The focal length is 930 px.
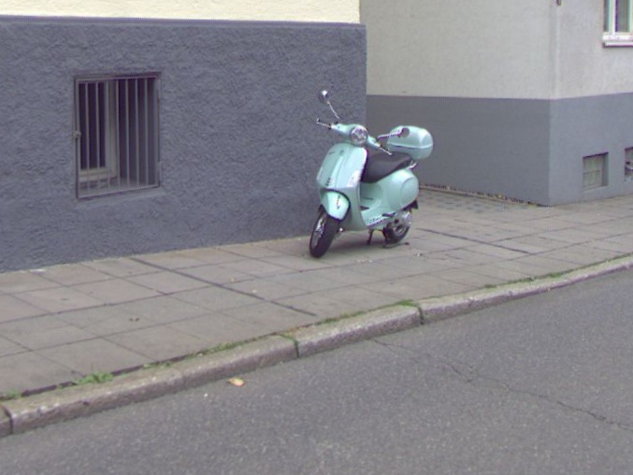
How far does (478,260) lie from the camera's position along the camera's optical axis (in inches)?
358

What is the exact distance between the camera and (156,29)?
756cm

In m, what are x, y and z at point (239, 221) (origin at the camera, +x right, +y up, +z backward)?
(-0.71, 0.14, -8.67)

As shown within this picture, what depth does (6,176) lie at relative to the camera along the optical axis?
21.5 ft

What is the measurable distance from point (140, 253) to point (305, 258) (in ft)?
4.75

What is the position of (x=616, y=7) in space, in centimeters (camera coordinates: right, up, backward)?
(447, 343, -1522)

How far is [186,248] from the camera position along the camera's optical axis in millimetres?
8145

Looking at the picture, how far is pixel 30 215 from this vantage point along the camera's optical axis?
675 centimetres

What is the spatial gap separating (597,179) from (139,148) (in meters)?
8.86

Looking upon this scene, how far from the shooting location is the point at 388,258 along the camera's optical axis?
8655 millimetres

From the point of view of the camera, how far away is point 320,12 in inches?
371

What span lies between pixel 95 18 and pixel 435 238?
4.41 meters

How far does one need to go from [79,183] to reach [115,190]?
18.3 inches

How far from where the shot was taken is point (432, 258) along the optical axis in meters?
8.81

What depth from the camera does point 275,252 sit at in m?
8.38

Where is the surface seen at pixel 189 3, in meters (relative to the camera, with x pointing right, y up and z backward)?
(-1.10, 1.96, -7.96)
